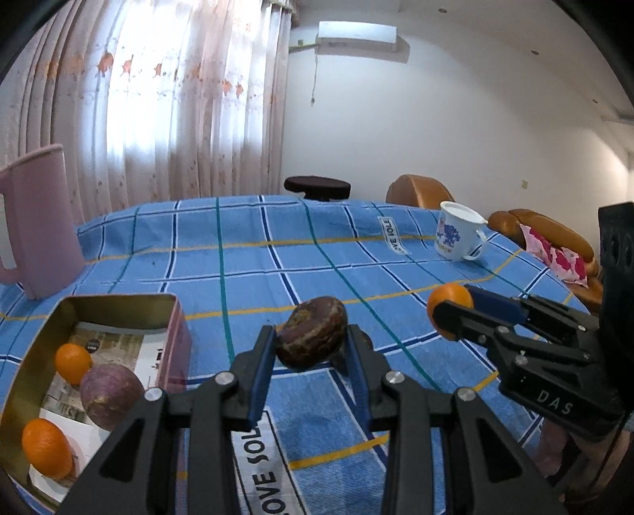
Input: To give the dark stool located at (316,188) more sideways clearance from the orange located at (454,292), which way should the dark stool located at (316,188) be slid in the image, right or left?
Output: Left.
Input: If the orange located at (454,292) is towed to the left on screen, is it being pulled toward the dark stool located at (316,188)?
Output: Yes.
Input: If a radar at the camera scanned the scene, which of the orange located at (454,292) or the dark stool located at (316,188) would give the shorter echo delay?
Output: The orange.
